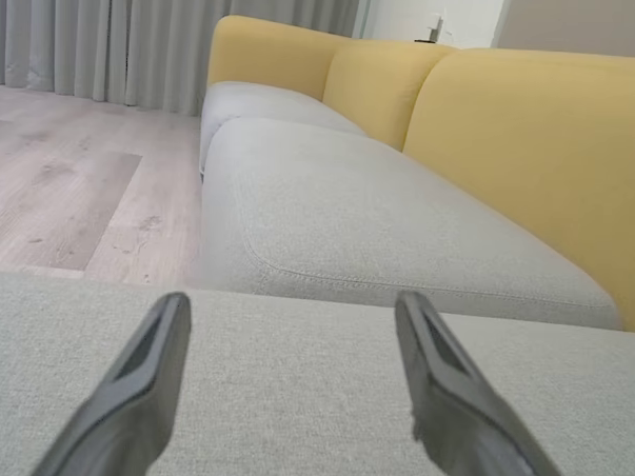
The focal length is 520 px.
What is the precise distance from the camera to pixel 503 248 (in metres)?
0.761

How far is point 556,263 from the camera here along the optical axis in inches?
30.36

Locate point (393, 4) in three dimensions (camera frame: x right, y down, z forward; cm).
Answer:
(40.7, -126.7, 289.0)

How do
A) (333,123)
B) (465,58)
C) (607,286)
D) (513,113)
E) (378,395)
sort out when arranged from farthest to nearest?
1. (333,123)
2. (465,58)
3. (513,113)
4. (607,286)
5. (378,395)

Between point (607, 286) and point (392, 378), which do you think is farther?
point (607, 286)

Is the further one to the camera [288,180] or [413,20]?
[413,20]

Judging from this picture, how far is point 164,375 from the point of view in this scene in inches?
3.22

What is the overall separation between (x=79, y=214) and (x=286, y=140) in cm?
70.3

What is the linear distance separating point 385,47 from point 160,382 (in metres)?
2.145

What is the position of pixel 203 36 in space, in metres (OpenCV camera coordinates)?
(-0.748, -1.318, 3.404)

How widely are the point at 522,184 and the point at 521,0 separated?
98.6 cm

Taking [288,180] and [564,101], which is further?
[564,101]

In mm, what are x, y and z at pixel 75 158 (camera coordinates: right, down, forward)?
(-967, -318, 2019)

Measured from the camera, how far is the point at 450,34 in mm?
2181

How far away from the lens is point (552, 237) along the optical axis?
954mm

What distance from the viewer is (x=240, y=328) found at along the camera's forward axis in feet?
1.205

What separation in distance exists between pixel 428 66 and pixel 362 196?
39.03 inches

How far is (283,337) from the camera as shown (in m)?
0.366

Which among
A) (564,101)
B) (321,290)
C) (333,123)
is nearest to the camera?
(321,290)

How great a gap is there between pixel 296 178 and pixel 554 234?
478 mm

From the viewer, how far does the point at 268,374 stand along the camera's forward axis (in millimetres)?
313

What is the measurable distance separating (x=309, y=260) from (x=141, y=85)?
10.534ft

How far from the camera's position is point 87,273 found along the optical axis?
1161 millimetres
